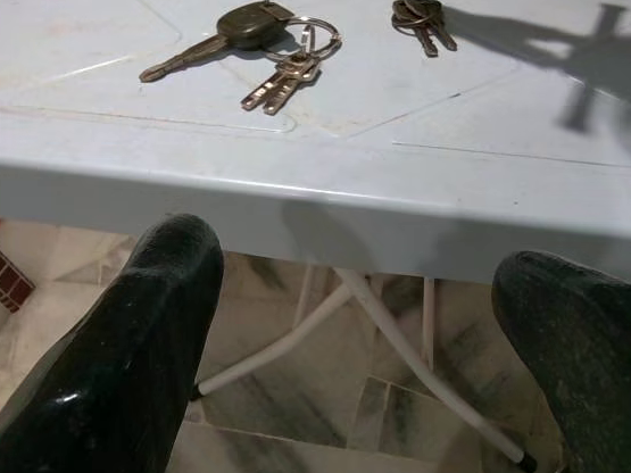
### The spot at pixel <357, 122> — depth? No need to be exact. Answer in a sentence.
The distance from the camera to the spot at pixel <357, 122> is 20 cm.

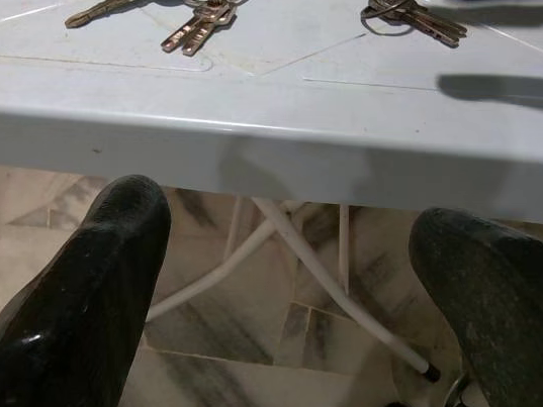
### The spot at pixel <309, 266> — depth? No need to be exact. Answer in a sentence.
The distance from the camera to the spot at pixel <309, 266> is 67 cm.

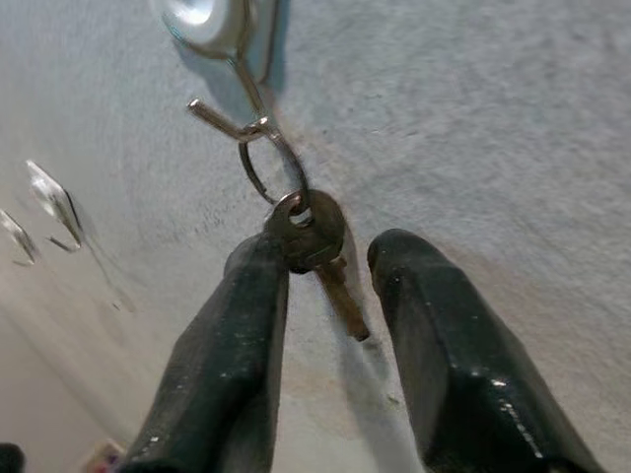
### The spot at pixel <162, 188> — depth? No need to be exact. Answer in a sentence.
The distance from the camera to the spot at pixel <162, 188> is 17 cm.

